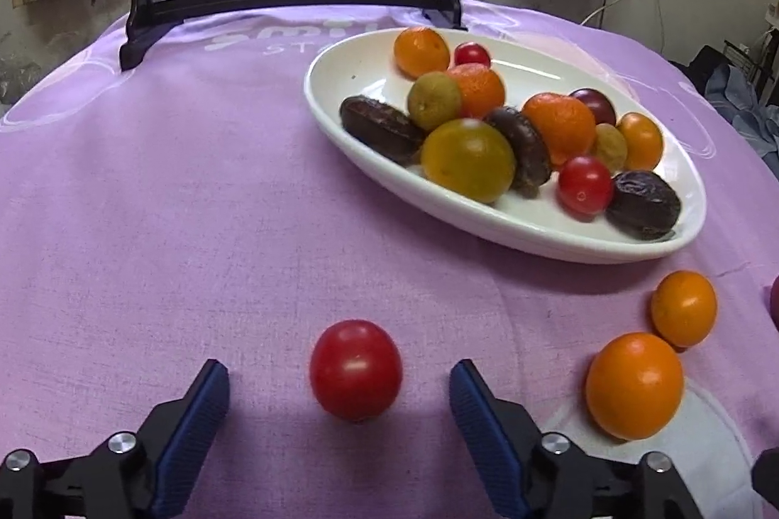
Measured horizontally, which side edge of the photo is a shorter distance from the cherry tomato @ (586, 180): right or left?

right

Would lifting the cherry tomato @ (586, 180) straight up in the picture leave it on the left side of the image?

no

